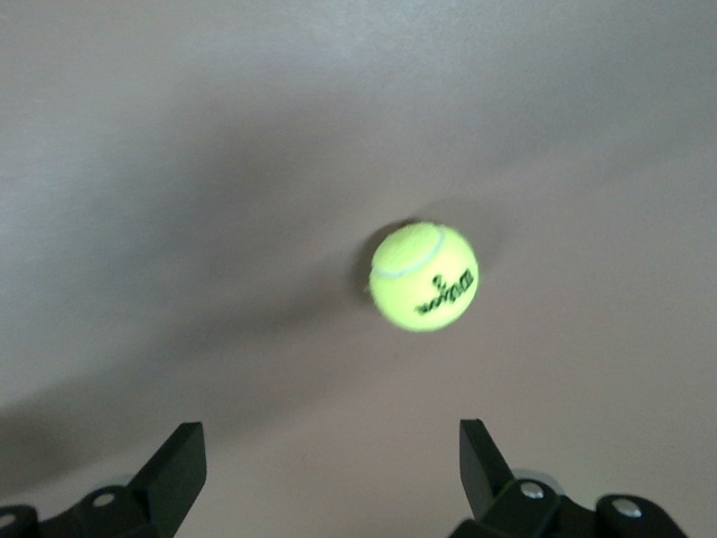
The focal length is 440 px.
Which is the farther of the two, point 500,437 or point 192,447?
point 500,437

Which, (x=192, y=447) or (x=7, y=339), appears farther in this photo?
(x=7, y=339)

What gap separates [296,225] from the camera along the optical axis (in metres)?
0.291

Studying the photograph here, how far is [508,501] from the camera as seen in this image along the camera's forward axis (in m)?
0.101

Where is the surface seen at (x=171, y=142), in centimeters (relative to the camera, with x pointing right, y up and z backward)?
(-11.5, 7.8, -26.2)

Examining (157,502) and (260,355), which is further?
(260,355)

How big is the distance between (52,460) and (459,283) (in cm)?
35.9

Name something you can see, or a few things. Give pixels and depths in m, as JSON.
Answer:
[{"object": "tennis ball", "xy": [425, 276], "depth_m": 0.250}]

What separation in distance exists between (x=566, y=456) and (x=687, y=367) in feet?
0.436

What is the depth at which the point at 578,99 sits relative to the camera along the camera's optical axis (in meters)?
0.272

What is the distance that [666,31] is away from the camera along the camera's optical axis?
26.0 cm

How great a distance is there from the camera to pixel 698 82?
0.274m

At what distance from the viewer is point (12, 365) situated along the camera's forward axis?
31.5 cm

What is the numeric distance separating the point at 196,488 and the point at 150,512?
0.032m

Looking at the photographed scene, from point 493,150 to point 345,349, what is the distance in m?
0.178

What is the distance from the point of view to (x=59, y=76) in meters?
0.242

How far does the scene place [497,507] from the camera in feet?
0.324

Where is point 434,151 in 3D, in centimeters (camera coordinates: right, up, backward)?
(4.7, 7.6, -27.8)
